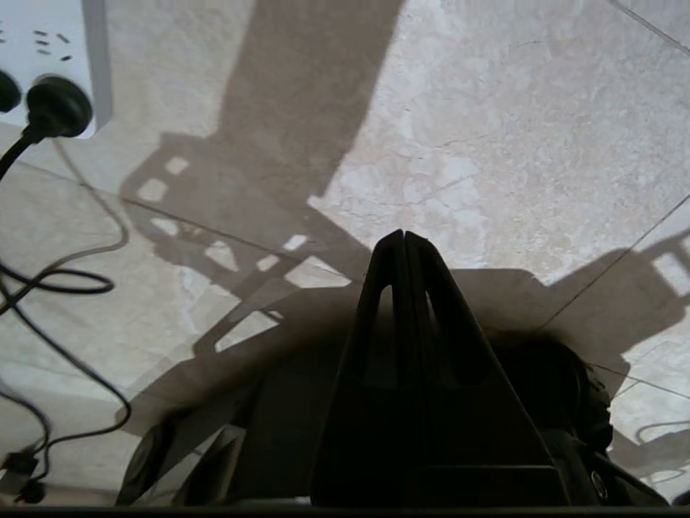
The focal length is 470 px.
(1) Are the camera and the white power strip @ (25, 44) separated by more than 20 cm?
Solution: yes
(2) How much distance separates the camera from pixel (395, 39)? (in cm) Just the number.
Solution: 33.1
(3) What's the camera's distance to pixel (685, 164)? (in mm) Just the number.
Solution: 392
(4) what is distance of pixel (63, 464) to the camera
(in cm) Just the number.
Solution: 83.1
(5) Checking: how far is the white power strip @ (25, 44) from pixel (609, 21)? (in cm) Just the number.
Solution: 39.3
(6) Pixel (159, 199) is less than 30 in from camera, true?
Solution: yes
